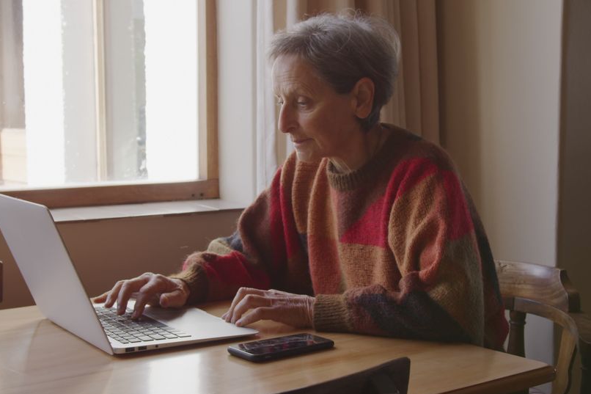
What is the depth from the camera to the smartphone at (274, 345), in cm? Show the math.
Edge pixels: (232, 356), (331, 339)
Physical size across the line of sight ≈ 14.8 cm
Size in pixels = √((331 - 232)² + (356 - 339)²) = 100 px
Focal length ≈ 790 px
Depth = focal length × physical size / size in pixels = 790 × 14.8 / 100 = 116.9 cm
